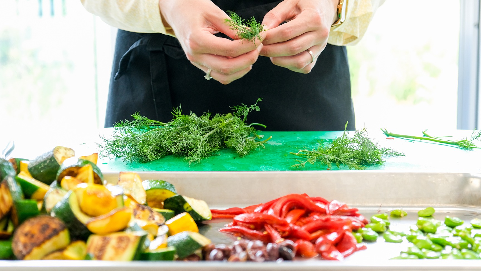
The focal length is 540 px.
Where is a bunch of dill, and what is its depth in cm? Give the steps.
Location: (183, 136)
Edge pixels: (98, 144), (264, 127)
Size in pixels = √((264 − 98)² + (144 − 127)²) = 167 px
Actual size ≈ 23.4 cm
Depth = focal length × actual size ÷ size in pixels = 540 × 23.4 ÷ 167 = 75.7 cm
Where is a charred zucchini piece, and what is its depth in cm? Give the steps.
Location: (117, 246)
Edge pixels: (87, 248), (144, 243)
Size in pixels = √((144 − 87)² + (248 − 243)²) = 57 px
Actual size ≈ 4.6 cm
Depth = focal length × actual size ÷ size in pixels = 540 × 4.6 ÷ 57 = 43.6 cm
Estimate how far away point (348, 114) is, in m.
0.959
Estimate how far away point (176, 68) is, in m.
0.886
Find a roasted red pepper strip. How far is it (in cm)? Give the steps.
Location: (298, 201)
Edge pixels: (270, 207), (321, 203)
Size in pixels = √((321 − 270)² + (207 − 203)²) = 51 px
Actual size ≈ 5.5 cm
Depth = focal length × actual size ÷ size in pixels = 540 × 5.5 ÷ 51 = 58.2 cm
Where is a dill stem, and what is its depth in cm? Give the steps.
Location: (423, 138)
Edge pixels: (381, 130), (464, 141)
Size in pixels = √((464 − 381)² + (141 − 130)²) = 84 px
Actual size ≈ 12.8 cm
Depth = focal length × actual size ÷ size in pixels = 540 × 12.8 ÷ 84 = 82.3 cm
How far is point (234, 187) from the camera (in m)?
0.648
